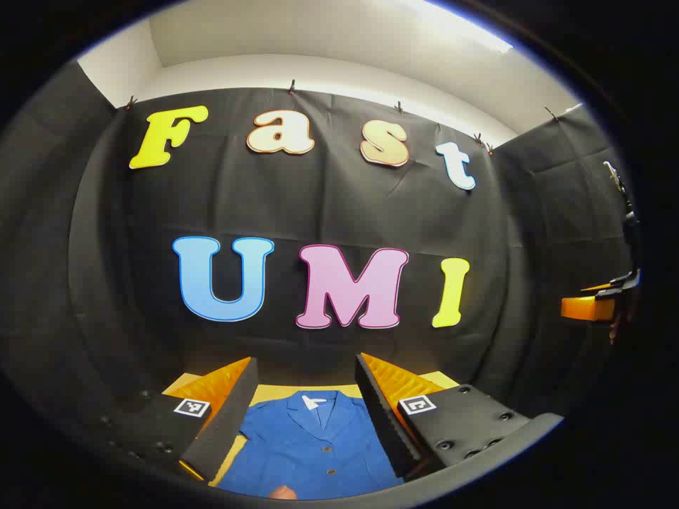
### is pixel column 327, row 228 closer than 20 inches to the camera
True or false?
False

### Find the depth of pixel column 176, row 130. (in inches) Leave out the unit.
22.0

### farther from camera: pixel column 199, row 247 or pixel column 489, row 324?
pixel column 489, row 324

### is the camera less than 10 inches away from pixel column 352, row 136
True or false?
False

